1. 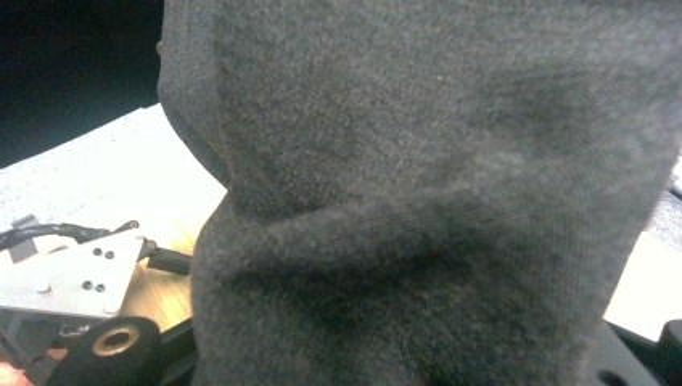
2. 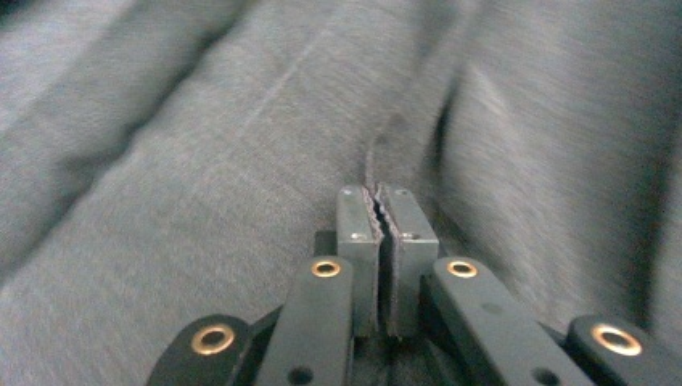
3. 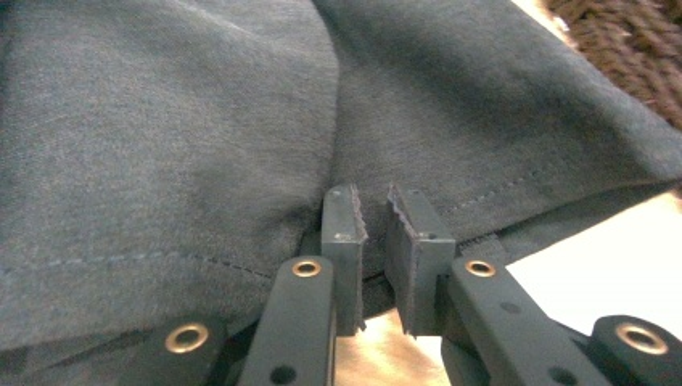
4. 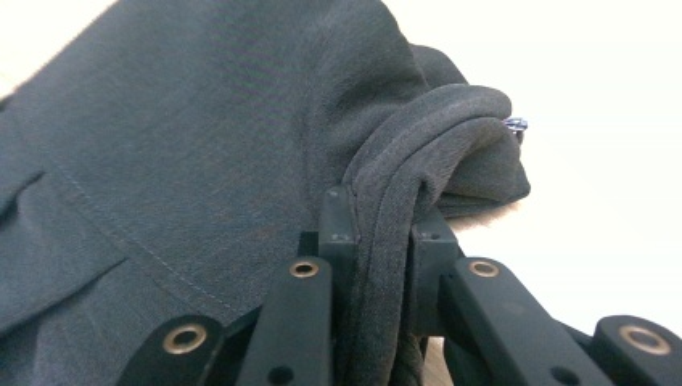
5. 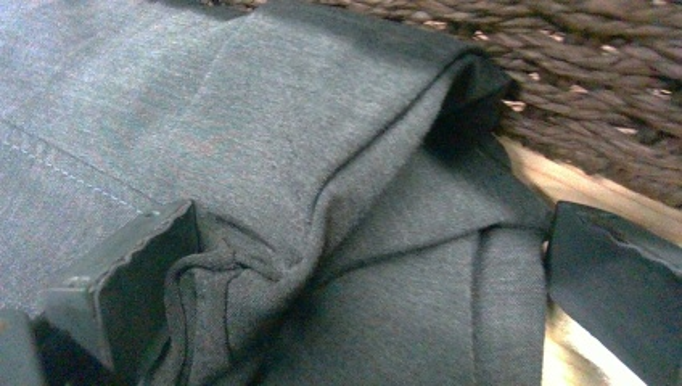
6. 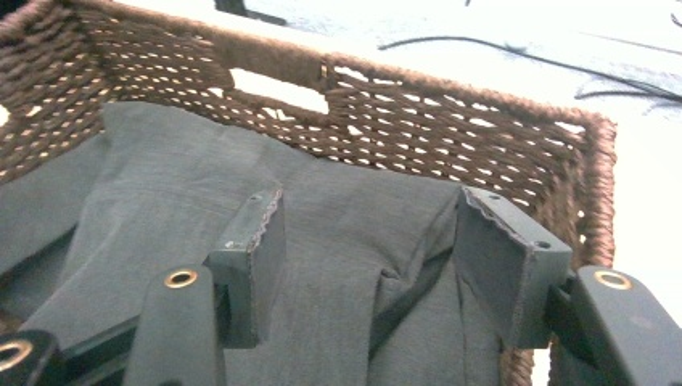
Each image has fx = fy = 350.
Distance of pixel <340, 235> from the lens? 0.202 m
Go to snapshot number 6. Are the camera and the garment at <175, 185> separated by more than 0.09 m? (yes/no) yes
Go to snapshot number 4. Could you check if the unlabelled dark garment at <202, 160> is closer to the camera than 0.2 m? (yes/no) yes
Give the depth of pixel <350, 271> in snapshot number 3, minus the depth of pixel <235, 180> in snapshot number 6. -0.149 m
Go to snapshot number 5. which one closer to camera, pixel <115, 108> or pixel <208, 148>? pixel <208, 148>
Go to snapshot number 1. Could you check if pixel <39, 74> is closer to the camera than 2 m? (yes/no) yes
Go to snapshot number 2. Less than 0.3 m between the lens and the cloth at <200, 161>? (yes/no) yes
